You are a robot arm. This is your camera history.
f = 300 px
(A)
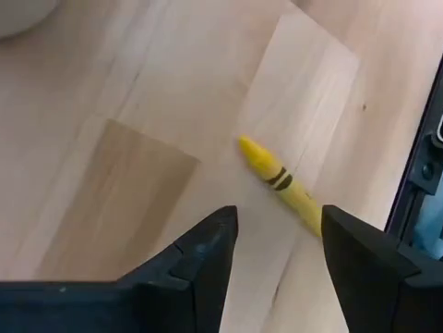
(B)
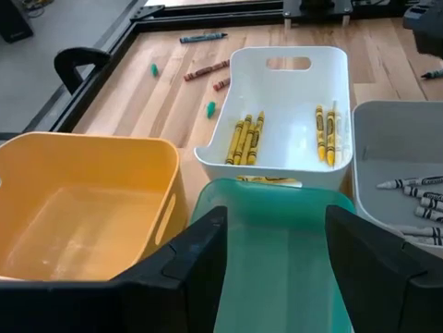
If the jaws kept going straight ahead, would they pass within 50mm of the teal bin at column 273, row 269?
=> no
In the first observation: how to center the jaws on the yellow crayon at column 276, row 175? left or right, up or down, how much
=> Correction is 1mm to the left and 14mm up.
